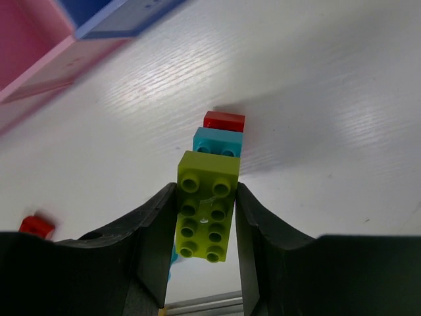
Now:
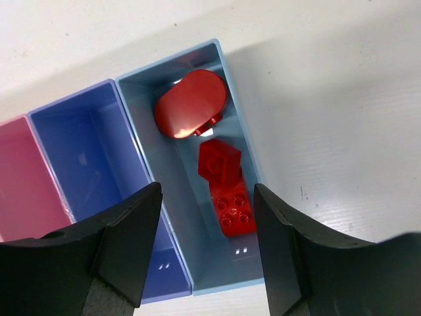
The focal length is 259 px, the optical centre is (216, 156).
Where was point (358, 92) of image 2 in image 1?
out of view
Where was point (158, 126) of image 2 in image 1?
out of view
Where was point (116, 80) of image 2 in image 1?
out of view
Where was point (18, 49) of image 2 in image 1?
out of view
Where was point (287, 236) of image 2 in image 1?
on the gripper
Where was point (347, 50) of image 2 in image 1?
out of view
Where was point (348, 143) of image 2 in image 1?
out of view
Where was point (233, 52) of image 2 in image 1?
out of view
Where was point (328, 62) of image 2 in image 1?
out of view
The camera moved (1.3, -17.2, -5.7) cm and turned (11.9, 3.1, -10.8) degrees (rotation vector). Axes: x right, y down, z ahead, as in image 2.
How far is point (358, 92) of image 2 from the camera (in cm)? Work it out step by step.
Same point in image 1: out of view, so can't triangulate
Depth by eye: about 21.7 cm
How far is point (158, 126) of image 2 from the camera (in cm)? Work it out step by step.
Same point in image 1: out of view, so can't triangulate
Depth by eye: about 20.9 cm
